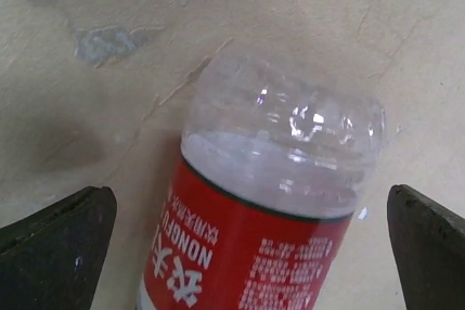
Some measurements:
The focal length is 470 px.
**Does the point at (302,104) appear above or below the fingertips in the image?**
Above.

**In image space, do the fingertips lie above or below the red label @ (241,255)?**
Above.

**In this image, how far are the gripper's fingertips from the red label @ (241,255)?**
0.7 inches.

